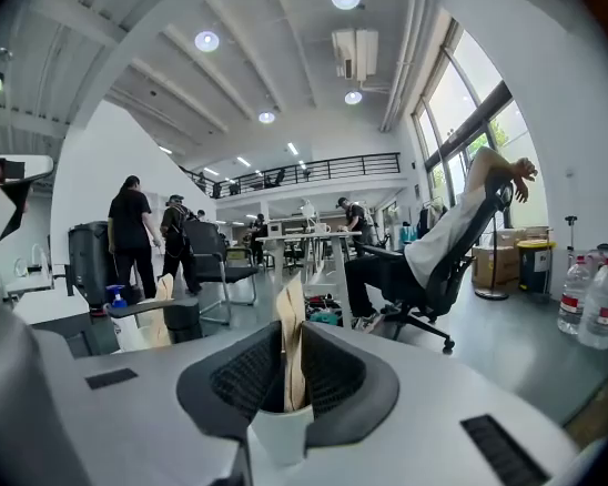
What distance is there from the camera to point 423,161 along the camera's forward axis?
12.580 ft

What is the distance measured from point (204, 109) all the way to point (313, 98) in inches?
140.43

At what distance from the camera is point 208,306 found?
1.595m

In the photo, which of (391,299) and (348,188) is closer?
(391,299)

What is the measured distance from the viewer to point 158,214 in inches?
106.65

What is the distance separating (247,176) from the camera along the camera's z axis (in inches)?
230.97

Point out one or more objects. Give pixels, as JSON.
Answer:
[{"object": "toothbrush", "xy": [290, 305]}]

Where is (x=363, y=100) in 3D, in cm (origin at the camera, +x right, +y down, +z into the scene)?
(191.7, -442.3, 414.9)

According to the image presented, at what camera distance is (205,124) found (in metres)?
4.748

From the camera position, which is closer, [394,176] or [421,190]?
[421,190]

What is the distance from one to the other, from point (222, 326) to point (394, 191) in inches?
228.70

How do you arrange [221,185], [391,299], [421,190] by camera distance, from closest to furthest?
[391,299] → [421,190] → [221,185]

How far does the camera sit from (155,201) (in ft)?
8.707

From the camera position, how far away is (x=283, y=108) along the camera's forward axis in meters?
4.649

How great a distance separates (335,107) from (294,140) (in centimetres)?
183.9

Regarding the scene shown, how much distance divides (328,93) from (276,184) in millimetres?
3444

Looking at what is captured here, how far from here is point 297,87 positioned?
3.906m

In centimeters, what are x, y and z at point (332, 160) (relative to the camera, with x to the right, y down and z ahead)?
(92.0, -261.9, 497.3)
